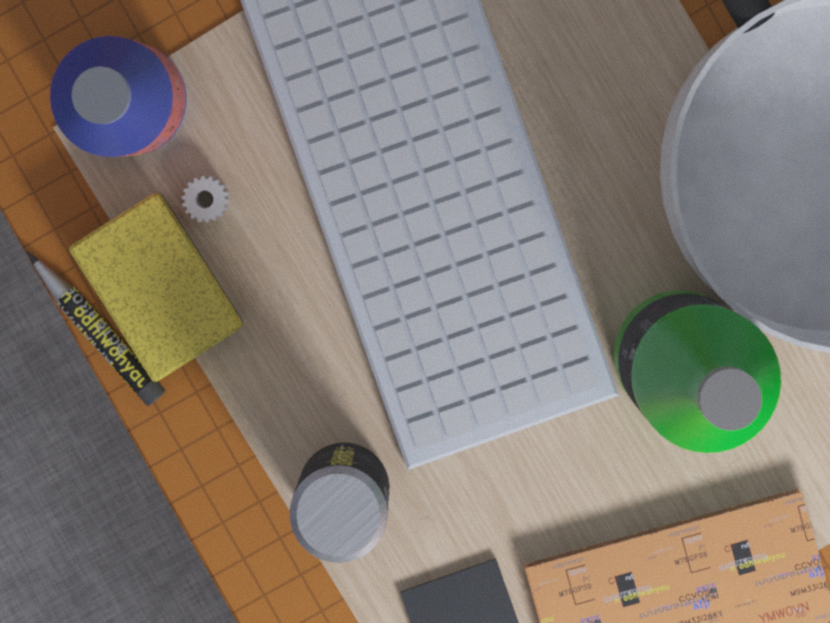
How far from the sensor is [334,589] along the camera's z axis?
179.8 cm

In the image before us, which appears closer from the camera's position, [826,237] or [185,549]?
[826,237]

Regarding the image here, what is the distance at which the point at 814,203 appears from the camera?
177.8cm

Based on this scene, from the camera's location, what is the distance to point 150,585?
260.1 centimetres

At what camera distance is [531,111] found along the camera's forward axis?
5.837 ft

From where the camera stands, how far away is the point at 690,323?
158.8 centimetres

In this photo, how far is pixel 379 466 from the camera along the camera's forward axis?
1754 millimetres

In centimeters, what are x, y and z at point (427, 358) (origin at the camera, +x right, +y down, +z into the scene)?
(0.7, 2.7, 177.1)

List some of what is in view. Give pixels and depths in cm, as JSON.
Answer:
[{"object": "gear", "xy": [197, 207], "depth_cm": 176.5}]

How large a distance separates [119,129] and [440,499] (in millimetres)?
310

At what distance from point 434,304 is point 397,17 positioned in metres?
0.166

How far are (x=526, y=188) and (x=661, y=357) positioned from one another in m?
0.216

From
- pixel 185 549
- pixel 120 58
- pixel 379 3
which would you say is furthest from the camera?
pixel 185 549

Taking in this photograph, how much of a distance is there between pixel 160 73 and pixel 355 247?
17.6 cm

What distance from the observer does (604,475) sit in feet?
5.877

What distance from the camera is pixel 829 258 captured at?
1780 millimetres

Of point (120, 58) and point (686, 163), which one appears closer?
point (120, 58)

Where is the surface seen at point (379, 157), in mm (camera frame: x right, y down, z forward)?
(-21, -89, 1767)
